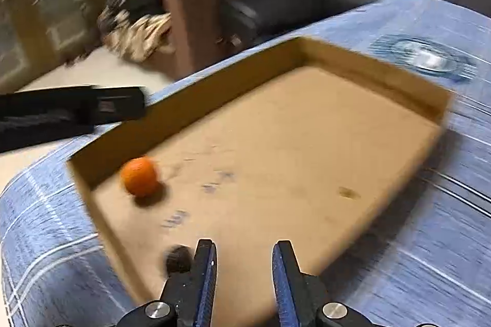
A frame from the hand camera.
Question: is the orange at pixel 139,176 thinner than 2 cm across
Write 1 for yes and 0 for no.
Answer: 0

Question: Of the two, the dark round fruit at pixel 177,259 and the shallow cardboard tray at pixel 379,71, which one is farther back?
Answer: The shallow cardboard tray

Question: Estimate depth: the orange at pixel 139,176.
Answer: 23.4 cm

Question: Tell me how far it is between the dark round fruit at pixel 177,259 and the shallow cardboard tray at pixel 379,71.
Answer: 26.6 cm

